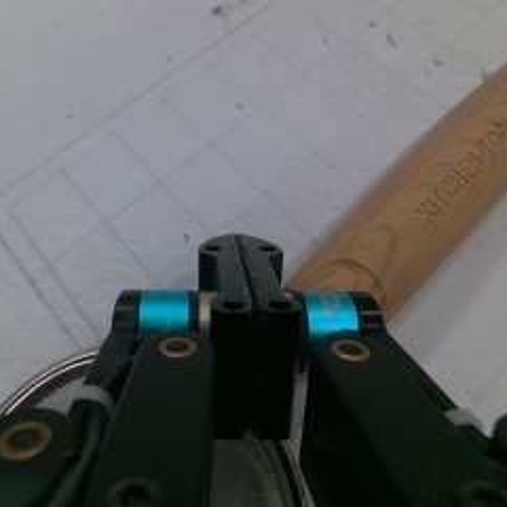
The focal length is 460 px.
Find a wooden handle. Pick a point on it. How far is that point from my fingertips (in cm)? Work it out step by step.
Where the fingertips would meet: at (231, 283), depth ≈ 11.4 cm
Wooden handle: at (381, 256), depth ≈ 9.5 cm
Forward = object depth − fingertip depth = 9.5 − 11.4 = -1.9 cm
Right of the fingertips ≈ 3.0 cm
Down from the fingertips ≈ -0.7 cm
Straight-line distance = √(forward² + right² + down²) = √((-1.9)² + 3.0² + (-0.7)²) = 3.6 cm
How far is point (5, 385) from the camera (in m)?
0.114
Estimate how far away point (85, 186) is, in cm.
13.6
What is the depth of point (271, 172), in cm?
13.2
